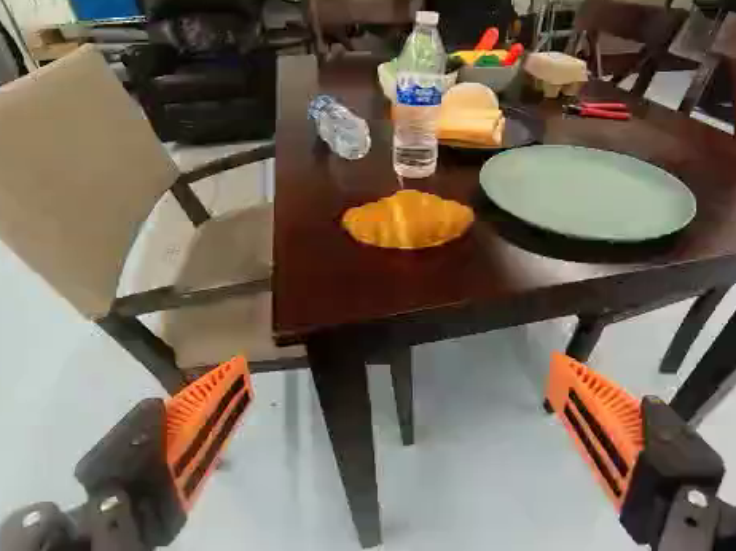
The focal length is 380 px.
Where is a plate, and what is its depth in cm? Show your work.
Location: (588, 195)
Edge pixels: (480, 181), (695, 207)
Apparent span = √((695 - 480)² + (207 - 181)²) = 217 px
Actual span ≈ 25.2 cm
Depth = focal length × actual span / apparent span = 380 × 25.2 / 217 = 44.1 cm
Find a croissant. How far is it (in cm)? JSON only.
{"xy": [407, 220], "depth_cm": 39.4}
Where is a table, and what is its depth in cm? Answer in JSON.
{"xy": [496, 277], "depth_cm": 37.4}
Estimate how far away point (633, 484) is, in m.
0.116
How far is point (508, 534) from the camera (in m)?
0.819
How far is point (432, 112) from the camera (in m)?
0.495
